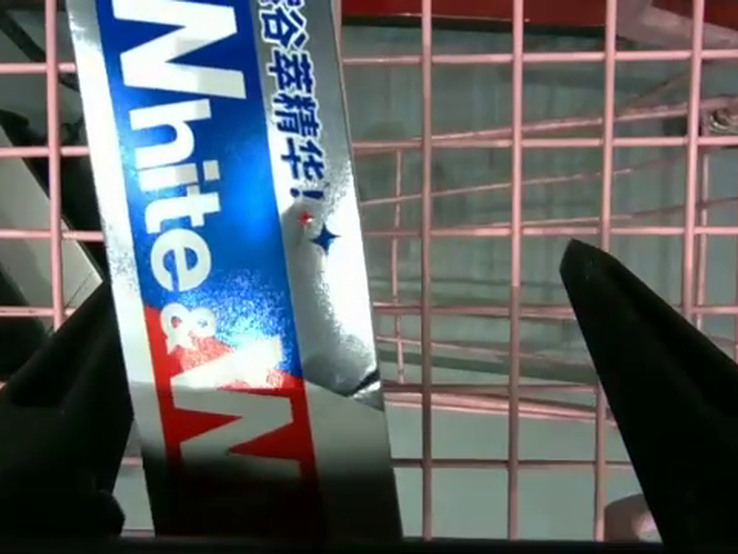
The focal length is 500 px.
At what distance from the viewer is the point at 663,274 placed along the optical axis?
0.751 m

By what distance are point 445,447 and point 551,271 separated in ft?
0.977

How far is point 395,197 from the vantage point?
27.99 inches

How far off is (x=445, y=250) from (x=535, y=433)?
0.291 metres

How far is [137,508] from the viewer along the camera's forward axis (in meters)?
0.740

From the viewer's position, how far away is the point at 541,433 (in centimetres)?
74.3

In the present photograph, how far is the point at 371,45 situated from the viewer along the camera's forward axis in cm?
74.1

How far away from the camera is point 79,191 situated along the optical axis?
1.960ft

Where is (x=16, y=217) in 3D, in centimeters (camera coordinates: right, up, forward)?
(-39.4, 6.6, 52.6)

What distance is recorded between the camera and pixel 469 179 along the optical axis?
0.742m

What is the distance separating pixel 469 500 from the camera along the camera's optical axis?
75.9 cm

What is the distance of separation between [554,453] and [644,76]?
536mm

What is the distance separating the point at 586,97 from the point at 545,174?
4.61 inches

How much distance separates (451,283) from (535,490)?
31.9 cm

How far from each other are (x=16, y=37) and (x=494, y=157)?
26.95 inches

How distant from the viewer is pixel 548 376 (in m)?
0.777

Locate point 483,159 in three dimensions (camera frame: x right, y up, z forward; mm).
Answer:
(160, 169, 742)

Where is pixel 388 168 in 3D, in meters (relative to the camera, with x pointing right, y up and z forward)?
(0.023, 0.154, 0.725)
